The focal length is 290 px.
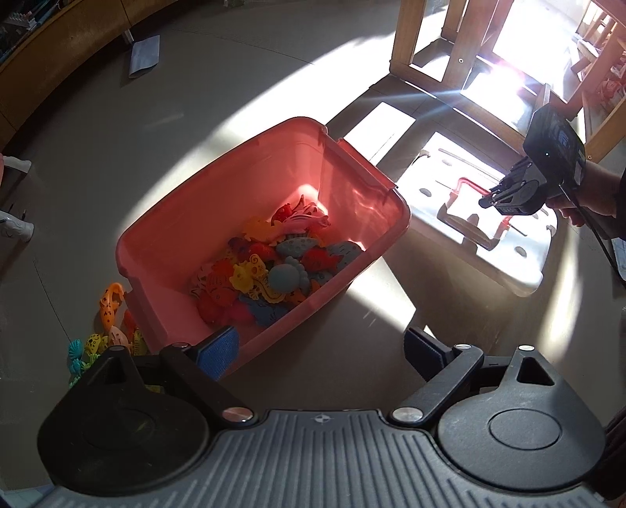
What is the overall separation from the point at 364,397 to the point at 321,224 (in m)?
0.25

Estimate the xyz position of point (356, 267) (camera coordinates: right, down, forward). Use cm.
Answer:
(3.1, 0.6, 25.3)

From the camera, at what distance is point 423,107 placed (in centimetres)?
54.3

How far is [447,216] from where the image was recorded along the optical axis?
39.9 cm

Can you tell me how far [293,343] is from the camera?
385 mm

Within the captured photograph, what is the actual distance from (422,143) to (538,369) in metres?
0.52

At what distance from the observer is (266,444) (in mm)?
51

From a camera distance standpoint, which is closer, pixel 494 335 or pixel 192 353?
pixel 192 353

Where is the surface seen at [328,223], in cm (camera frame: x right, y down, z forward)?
(1.1, -5.2, 41.2)

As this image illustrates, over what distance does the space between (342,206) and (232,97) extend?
41.5cm

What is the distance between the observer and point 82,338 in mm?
375

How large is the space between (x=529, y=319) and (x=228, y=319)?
0.48 m

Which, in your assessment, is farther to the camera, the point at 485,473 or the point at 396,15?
the point at 396,15

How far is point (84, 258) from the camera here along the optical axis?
0.42 metres

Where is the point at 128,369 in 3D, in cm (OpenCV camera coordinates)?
(-6.1, 3.5, 7.3)

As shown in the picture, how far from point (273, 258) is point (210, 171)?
0.467ft

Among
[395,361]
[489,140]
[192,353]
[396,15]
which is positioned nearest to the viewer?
[192,353]

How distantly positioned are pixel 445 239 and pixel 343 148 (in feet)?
0.65

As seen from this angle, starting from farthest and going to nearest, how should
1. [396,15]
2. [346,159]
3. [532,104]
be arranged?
[396,15] > [532,104] > [346,159]

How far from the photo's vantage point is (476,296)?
40.7 centimetres

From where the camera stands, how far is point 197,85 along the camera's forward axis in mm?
574

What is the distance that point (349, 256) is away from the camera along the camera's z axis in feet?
1.27

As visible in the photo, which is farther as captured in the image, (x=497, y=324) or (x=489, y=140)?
(x=489, y=140)
